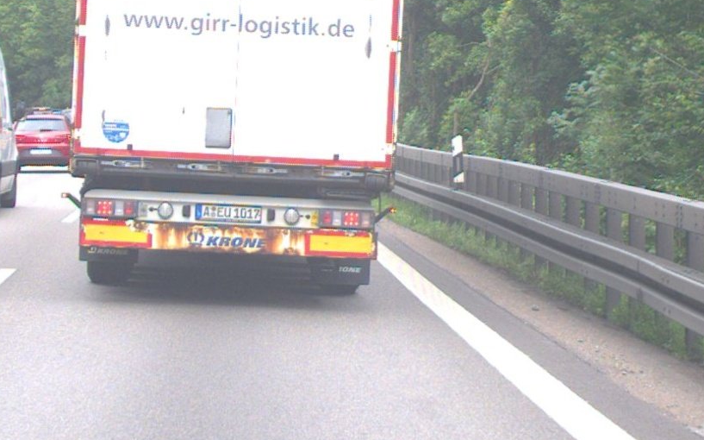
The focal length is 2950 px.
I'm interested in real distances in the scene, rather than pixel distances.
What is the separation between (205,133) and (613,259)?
337 cm

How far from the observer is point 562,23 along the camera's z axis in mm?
70596

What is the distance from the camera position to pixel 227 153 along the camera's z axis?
22375 millimetres

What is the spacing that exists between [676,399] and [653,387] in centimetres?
65

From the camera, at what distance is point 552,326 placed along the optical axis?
22.6 m

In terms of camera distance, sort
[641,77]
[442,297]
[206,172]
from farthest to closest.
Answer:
[641,77] > [442,297] > [206,172]

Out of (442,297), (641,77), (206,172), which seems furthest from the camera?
(641,77)

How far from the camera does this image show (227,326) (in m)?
20.9

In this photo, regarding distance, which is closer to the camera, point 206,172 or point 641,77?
point 206,172

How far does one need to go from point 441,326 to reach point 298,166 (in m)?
1.61

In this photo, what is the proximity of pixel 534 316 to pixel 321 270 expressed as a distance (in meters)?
1.78

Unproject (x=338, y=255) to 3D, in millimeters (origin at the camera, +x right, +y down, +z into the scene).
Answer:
(-106, 273, 22647)

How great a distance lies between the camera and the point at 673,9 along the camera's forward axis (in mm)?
51395

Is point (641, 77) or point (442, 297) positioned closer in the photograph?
point (442, 297)

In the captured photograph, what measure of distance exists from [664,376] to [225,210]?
5146 mm

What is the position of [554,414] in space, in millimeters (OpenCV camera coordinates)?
(1067, 1019, 15651)

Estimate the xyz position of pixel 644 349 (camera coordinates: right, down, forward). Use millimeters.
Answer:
(2047, 902, 20781)

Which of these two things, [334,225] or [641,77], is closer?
[334,225]

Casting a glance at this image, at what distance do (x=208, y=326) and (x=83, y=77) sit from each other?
2.51 m

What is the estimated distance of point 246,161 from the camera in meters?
22.3

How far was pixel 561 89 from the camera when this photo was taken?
7131 cm

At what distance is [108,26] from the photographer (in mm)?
22317

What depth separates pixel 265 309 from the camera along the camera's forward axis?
22.9 m
